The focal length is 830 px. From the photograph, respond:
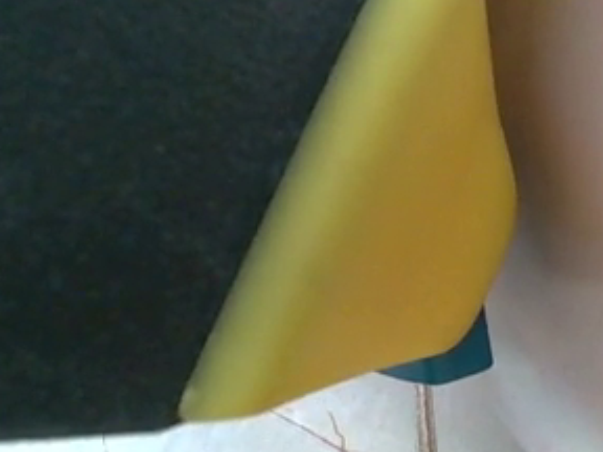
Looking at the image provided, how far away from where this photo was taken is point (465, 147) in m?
0.059

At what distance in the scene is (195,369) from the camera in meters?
0.045

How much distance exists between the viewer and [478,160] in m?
0.061

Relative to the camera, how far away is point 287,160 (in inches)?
1.80

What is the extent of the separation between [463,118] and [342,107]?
0.043 feet

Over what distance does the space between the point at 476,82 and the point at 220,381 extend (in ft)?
0.088

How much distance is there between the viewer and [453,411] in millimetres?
144

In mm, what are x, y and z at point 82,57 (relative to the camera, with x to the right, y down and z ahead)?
(-10, -8, 41)

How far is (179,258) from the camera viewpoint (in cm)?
4.4

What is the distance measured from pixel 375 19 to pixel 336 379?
2.3 centimetres

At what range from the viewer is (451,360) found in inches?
2.93

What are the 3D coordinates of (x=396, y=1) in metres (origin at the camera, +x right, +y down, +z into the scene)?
(0.006, -0.013, 0.047)

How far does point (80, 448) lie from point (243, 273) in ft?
0.397

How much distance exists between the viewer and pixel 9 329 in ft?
0.134

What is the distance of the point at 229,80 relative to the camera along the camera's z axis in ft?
0.143

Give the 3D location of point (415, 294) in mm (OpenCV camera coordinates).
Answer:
(8, 5, 60)
